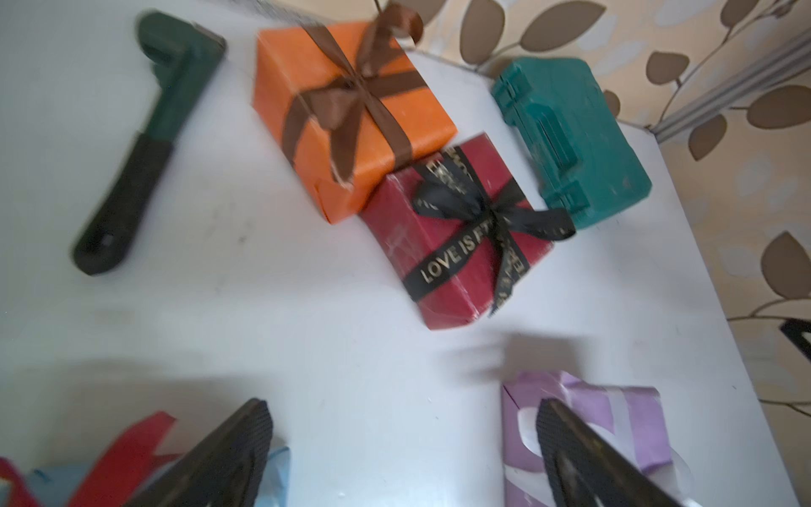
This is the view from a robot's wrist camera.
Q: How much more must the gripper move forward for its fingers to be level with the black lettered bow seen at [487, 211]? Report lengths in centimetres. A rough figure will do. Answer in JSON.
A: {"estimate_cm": 17}
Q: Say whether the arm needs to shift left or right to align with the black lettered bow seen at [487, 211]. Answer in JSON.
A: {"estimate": "right"}
